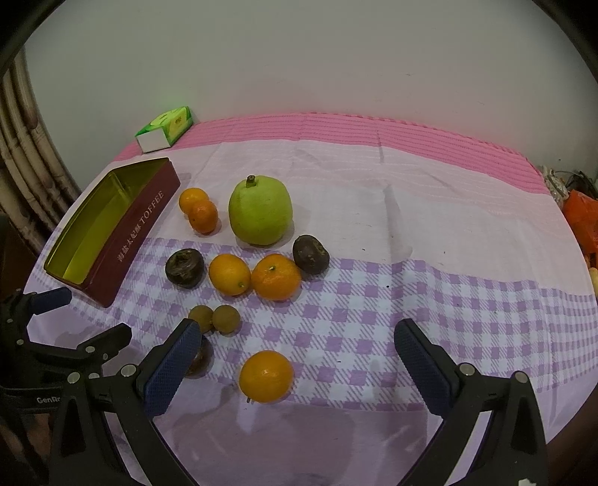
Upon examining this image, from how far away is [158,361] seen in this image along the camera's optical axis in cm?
6.8

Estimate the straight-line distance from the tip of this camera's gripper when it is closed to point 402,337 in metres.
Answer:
0.06

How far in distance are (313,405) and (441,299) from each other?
14.5cm

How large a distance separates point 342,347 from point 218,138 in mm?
439

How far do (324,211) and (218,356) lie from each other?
0.19 metres

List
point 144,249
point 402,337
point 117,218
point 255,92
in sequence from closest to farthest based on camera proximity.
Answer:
point 402,337, point 144,249, point 117,218, point 255,92

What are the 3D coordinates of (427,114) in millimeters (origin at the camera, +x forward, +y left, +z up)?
(381, -290, 308)

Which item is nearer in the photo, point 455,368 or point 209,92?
point 455,368

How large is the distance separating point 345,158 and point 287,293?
0.24m

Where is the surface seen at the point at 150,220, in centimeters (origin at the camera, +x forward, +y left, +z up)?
(26.3, 19.8, 4.6)

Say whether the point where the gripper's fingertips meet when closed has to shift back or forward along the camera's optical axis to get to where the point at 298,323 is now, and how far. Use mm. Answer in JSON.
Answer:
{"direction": "forward", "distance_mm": 55}

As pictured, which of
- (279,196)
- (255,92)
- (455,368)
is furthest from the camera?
(255,92)

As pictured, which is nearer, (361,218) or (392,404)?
(392,404)

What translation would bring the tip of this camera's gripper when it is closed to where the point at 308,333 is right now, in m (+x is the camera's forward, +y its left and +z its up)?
(0.050, -0.009, -0.028)

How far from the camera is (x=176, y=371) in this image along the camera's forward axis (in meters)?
0.08

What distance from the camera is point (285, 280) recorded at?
0.18 meters

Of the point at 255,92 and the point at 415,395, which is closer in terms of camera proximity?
the point at 415,395

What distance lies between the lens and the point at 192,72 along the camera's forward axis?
1.236 ft

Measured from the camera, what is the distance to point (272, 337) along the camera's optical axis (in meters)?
0.18

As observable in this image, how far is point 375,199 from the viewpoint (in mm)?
265

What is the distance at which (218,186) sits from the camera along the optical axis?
0.995 feet

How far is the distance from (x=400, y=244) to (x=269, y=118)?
1.325 ft

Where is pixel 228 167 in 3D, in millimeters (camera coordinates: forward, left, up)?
(331, 107, 135)

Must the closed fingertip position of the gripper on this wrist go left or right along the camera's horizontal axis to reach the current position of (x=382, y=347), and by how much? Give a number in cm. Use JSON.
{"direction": "right", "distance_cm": 6.8}

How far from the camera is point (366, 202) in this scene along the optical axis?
0.26 m

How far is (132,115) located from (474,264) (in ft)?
2.82

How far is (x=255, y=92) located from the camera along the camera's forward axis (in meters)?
0.42
